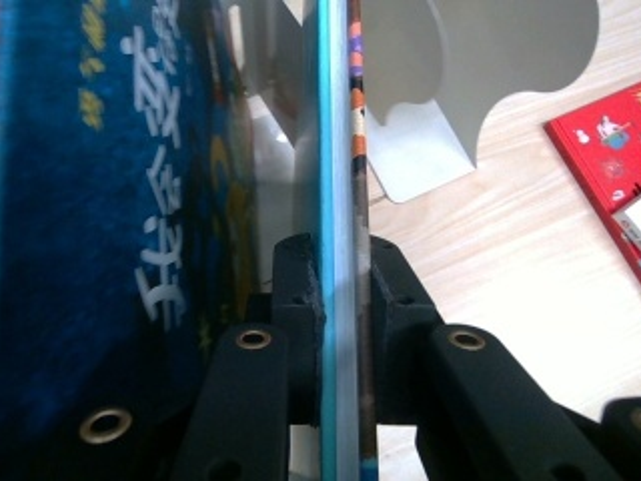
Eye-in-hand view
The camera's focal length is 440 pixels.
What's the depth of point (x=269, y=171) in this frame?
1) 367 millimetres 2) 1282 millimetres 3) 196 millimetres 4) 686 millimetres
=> 1
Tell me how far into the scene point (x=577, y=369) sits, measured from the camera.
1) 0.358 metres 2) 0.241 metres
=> 1
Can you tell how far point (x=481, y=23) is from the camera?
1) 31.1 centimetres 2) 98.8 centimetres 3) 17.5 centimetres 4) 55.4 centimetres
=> 1
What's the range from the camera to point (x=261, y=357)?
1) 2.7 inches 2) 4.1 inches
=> 1
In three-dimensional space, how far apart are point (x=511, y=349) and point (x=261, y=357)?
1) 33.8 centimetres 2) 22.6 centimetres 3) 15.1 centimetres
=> 1
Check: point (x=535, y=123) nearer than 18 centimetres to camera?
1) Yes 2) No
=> 2
